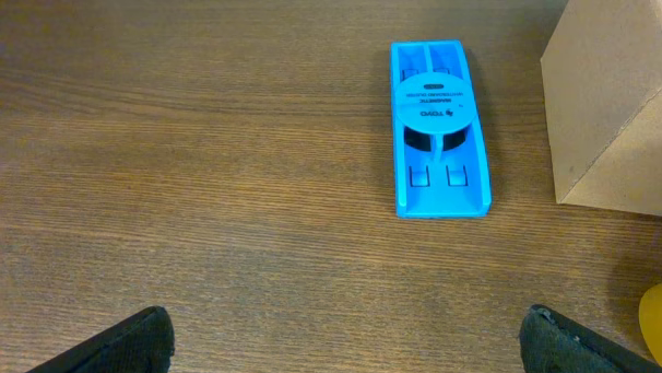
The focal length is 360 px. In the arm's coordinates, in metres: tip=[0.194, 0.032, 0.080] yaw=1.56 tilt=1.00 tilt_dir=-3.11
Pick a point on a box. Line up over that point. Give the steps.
Box: pixel (619, 60)
Where the gripper would land: (361, 364)
Error right in the image ≈ 0.127 m
Error up in the image ≈ 0.122 m
Image right, in the arm's axes = (cos(yaw), sin(yaw)) = (cos(1.56), sin(1.56)) = (0.011, 1.000)
Image up, in the arm's axes = (-sin(yaw), cos(yaw)) = (-1.000, 0.011)
Move = error right × image right + error up × image up = 0.127 × (0.011, 1.000) + 0.122 × (-1.000, 0.011) = (-0.121, 0.128) m
New position = tip + move = (0.194, 0.032) + (-0.121, 0.128) = (0.073, 0.160) m
Distance to move = √((-0.121)² + 0.128²) = 0.176 m
Lined up before moving (within 0.02 m)? 0.176 ≥ 0.02, so no
